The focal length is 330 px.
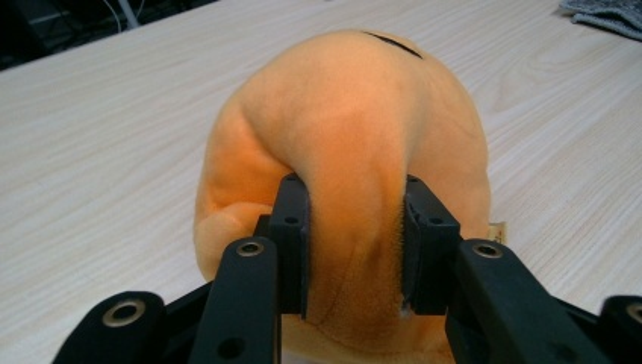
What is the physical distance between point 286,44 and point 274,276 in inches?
12.68

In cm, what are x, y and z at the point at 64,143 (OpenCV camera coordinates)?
(-20.8, -3.1, 26.3)

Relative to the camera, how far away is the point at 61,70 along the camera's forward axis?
34.0 cm

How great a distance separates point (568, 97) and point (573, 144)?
5.6cm

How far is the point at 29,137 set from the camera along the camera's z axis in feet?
0.89

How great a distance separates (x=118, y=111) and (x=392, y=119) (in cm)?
28.0

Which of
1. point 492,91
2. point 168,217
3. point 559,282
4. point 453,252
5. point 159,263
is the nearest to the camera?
point 453,252

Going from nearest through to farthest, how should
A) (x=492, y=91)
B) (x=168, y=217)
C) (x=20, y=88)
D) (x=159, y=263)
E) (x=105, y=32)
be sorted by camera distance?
(x=159, y=263), (x=168, y=217), (x=492, y=91), (x=20, y=88), (x=105, y=32)

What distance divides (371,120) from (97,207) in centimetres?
21.2

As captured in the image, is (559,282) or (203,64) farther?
(203,64)

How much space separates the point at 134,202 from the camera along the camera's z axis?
0.22 m

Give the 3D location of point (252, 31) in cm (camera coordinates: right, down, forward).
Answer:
(-7.7, -16.9, 36.6)

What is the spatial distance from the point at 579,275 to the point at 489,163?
8.3cm

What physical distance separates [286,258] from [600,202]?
21.4 cm

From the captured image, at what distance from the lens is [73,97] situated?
0.30 m

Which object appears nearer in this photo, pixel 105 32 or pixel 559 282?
pixel 559 282

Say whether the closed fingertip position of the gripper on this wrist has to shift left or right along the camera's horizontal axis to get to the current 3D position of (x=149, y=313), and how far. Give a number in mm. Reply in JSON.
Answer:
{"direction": "left", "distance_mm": 40}

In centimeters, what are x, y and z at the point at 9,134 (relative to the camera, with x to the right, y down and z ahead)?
(-26.3, -4.1, 27.5)

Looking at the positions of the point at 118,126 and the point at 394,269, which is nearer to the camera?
the point at 394,269

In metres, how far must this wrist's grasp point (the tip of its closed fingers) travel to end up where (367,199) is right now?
0.03

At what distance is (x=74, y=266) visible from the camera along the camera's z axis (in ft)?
0.63

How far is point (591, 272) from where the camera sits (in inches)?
6.71

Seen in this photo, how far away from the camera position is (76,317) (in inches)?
6.81

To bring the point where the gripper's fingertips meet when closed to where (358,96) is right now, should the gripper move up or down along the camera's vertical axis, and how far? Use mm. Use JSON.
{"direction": "up", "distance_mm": 31}

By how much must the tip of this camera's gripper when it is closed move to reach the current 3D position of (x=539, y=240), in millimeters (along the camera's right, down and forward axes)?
(113, 25, 70)

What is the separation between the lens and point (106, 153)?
251 mm

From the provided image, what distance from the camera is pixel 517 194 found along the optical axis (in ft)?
0.67
